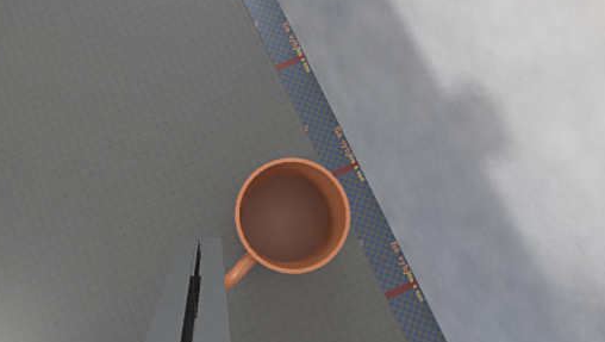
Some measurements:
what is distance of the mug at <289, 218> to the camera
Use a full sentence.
In camera coordinates, the mug at <289, 218> has a depth of 0.415 m.
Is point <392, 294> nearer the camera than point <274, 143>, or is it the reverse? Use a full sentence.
Point <392, 294> and point <274, 143> differ in depth, and the closer of them is point <274, 143>.
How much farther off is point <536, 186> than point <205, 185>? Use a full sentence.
The depth of point <536, 186> minus the depth of point <205, 185> comes out to 0.157 m.
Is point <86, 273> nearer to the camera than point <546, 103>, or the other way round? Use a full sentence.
Of point <546, 103> and point <86, 273>, the shallower in depth is point <86, 273>.
